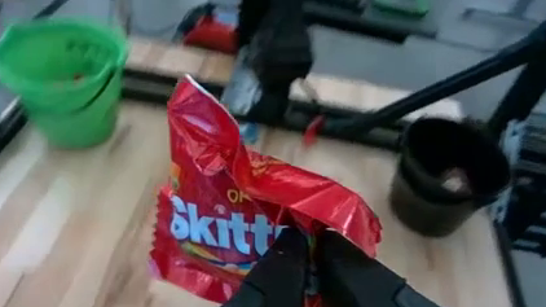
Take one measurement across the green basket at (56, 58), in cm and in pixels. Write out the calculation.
Actual span ≈ 17.2 cm
Edges: (45, 135), (63, 20)
Apparent span = √((63 − 45)² + (135 − 20)²) = 116 px
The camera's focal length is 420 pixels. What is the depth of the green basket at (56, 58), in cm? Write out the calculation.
Distance = focal length × actual span ÷ apparent span = 420 × 17.2 ÷ 116 = 62.3 cm
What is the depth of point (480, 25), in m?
3.01
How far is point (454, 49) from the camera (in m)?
2.71
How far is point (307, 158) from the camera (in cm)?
66.4
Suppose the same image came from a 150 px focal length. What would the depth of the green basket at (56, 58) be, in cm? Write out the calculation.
Distance = focal length × actual span ÷ apparent span = 150 × 17.2 ÷ 116 = 22.2 cm
